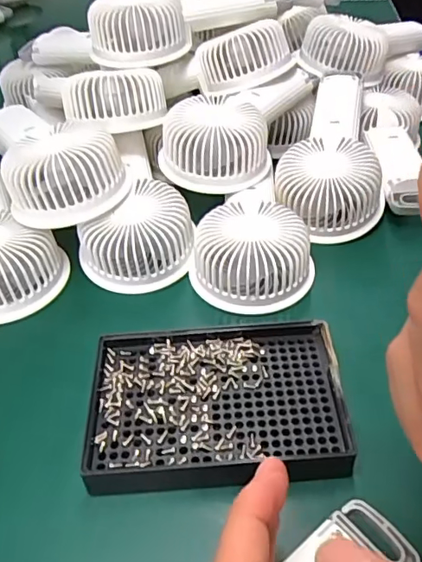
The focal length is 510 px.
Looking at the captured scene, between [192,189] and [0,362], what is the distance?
0.601ft

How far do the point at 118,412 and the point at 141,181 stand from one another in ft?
0.592

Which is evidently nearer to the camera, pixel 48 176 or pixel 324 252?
pixel 48 176

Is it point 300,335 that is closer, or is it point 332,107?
point 300,335

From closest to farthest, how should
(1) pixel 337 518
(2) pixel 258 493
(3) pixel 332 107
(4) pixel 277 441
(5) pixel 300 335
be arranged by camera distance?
(2) pixel 258 493, (1) pixel 337 518, (4) pixel 277 441, (5) pixel 300 335, (3) pixel 332 107

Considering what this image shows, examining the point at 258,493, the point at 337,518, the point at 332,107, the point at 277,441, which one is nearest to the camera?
the point at 258,493

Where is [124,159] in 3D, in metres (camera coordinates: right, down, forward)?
(-0.067, -0.095, 0.402)

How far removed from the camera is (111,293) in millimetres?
367

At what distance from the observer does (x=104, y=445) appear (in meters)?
0.269

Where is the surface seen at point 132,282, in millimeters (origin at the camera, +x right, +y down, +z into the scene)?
(-55, 1, 364)

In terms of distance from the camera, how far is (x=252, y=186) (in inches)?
15.61

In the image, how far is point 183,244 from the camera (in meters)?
0.373

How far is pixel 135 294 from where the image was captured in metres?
0.366

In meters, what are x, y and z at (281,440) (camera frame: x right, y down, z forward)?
(0.037, 0.084, 0.266)

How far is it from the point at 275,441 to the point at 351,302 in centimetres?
12.5

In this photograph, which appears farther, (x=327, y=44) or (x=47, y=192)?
(x=327, y=44)

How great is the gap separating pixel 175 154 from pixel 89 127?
0.067 m

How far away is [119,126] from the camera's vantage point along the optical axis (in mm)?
391

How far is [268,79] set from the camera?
17.05 inches

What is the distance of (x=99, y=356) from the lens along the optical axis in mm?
307

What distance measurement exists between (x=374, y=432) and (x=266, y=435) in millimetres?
57

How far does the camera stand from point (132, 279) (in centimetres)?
36.3

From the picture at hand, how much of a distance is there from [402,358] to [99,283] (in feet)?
0.828
